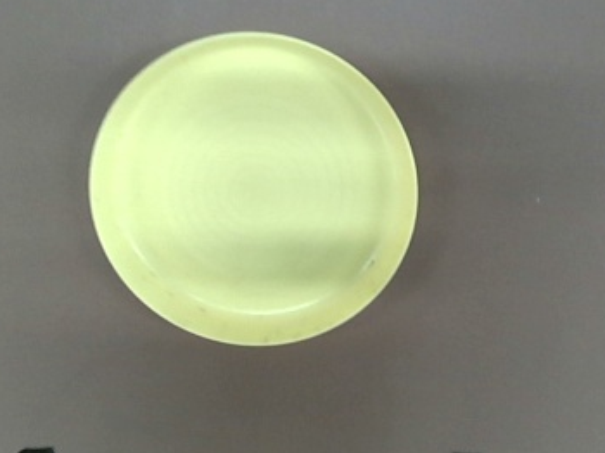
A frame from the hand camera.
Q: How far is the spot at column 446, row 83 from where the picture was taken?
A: 14.7 inches
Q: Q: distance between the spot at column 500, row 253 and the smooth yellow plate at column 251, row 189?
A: 6.1 inches
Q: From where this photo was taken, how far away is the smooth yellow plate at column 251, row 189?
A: 15.5 inches
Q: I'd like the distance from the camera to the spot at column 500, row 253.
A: 16.1 inches
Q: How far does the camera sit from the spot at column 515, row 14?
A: 14.2 inches
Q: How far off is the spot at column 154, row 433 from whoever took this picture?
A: 17.8 inches
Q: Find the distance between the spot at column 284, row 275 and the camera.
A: 16.2 inches
